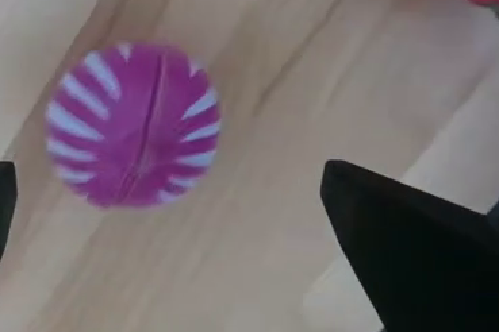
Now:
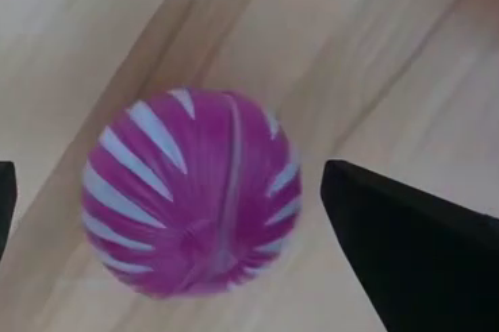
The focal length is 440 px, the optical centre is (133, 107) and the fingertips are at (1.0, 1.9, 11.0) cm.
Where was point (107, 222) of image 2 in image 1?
[64, 143]
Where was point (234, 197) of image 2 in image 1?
[156, 119]
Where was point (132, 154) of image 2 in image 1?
[83, 87]
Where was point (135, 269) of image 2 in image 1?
[83, 178]
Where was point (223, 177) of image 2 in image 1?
[151, 103]
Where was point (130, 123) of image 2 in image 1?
[84, 67]
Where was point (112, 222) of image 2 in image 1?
[68, 142]
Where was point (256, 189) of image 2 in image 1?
[174, 113]
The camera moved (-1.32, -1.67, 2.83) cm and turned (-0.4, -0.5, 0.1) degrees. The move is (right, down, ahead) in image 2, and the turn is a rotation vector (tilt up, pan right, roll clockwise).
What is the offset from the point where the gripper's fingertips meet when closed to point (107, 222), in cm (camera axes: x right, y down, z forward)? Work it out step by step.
Same point in image 1: (64, 143)
Lens distortion: small
With the camera's turn undone = (64, 143) rotated by (0.4, 0.5, -0.1) degrees = (68, 140)
Shift in y = 140 - 222 = -82 px
Pixels from centre = 140 - 107 = 33 px
Depth = (focal length × move down - pixels from centre × move ahead) / shift = (440 × (-1.67) - 33 × 2.83) / (-82) = (-734.8 - 93.39) / (-82) = -828.19 / (-82) = 10.1 cm
Right of the camera = (x - centre x) × depth / focal length = (107 - 133) × 10.1 / 440 = -0.6 cm
Down from the camera = (y - centre y) × depth / focal length = (222 - 107) × 10.1 / 440 = 2.6 cm
Offset = (right, down, depth) - fingertips = (-0.6, 2.6, 10.1) - (1.0, 1.9, 11.0) = (-1.6, 0.7, -0.9) cm
Is that point where the fingertips would close? yes
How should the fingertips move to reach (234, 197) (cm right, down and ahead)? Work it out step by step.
Same point in image 1: (156, 119)
Lens distortion: small
With the camera's turn undone = (156, 119) rotated by (0.4, 0.5, -0.1) degrees = (160, 116)
Shift in y = 116 - 197 = -81 px
Pixels from centre = 116 - 107 = 9 px
Depth = (focal length × move down - pixels from centre × move ahead) / shift = (440 × (-1.67) - 9 × 2.83) / (-81) = (-734.8 - 25.47) / (-81) = -760.27 / (-81) = 9.4 cm
Right of the camera = (x - centre x) × depth / focal length = (234 - 133) × 9.4 / 440 = 2.2 cm
Down from the camera = (y - centre y) × depth / focal length = (197 - 107) × 9.4 / 440 = 1.9 cm
Offset = (right, down, depth) - fingertips = (2.2, 1.9, 9.4) - (1.0, 1.9, 11.0) = (1.2, 0.0, -1.6) cm
Is that point where the fingertips would close? yes
